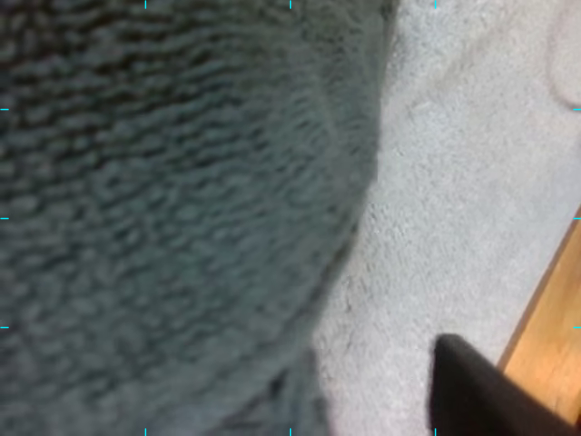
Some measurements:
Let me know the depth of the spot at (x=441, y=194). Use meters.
0.198

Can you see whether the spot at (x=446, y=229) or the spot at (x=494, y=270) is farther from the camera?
spot at (x=494, y=270)

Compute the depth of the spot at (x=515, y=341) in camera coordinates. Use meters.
0.258

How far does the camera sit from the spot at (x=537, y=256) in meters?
0.273

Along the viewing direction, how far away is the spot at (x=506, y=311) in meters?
0.249

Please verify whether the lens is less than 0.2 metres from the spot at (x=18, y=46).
Yes.

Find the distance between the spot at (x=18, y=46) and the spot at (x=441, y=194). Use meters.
0.145

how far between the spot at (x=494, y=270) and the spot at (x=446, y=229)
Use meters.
0.048

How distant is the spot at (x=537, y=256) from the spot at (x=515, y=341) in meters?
0.045

